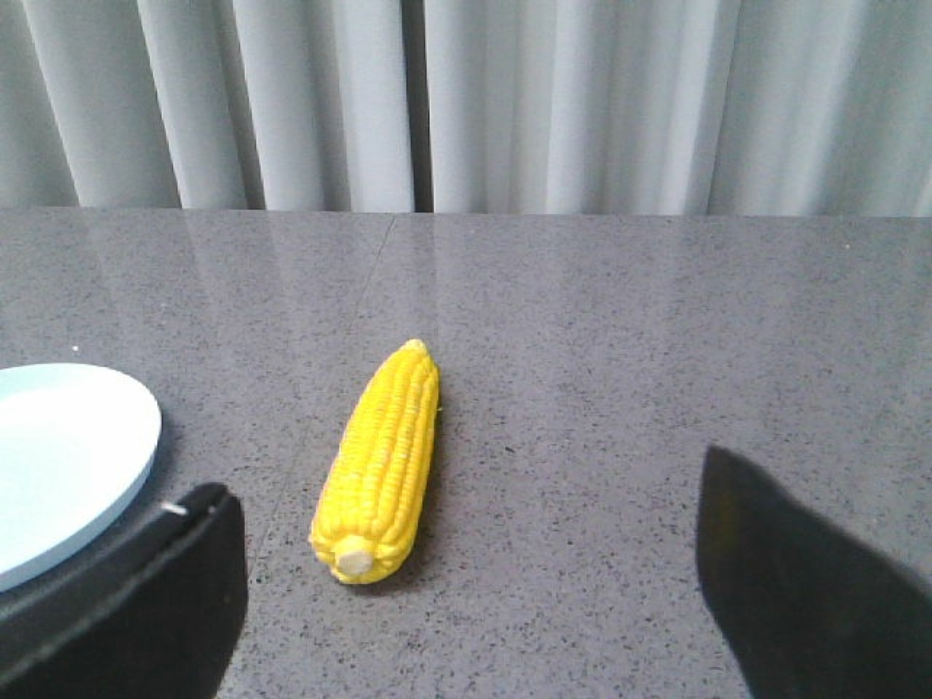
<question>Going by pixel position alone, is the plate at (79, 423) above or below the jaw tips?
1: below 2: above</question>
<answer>2</answer>
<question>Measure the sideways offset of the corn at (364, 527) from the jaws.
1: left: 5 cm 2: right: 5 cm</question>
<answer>1</answer>
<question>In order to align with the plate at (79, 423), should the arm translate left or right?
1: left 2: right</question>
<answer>1</answer>
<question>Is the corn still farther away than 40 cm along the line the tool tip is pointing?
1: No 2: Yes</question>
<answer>1</answer>
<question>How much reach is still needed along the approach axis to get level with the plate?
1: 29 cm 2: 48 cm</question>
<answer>1</answer>
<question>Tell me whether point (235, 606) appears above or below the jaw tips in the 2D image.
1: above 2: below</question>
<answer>2</answer>
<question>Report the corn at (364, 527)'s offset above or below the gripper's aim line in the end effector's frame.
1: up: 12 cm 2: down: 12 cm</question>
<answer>2</answer>
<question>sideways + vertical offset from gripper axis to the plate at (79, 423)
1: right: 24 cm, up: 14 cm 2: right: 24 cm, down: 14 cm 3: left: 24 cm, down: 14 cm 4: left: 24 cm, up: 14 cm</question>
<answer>3</answer>
